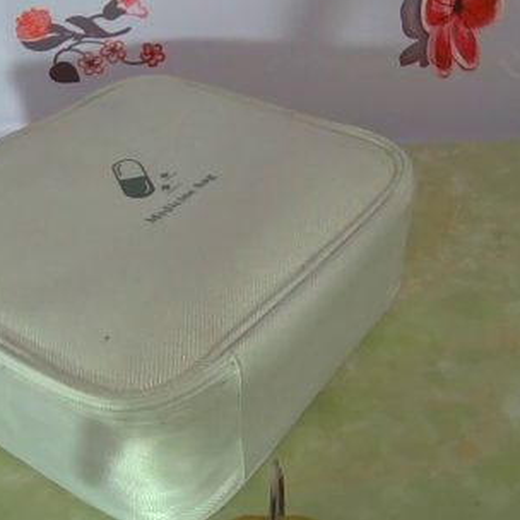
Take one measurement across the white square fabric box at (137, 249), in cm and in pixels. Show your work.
Actual size ≈ 23.1 cm
Endpoints: (2, 140), (316, 393)
Size in the image = √((316 - 2)² + (393 - 140)²) = 403 px
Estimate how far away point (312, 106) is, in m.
0.596
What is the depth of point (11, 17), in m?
0.522
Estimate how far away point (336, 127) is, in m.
0.419
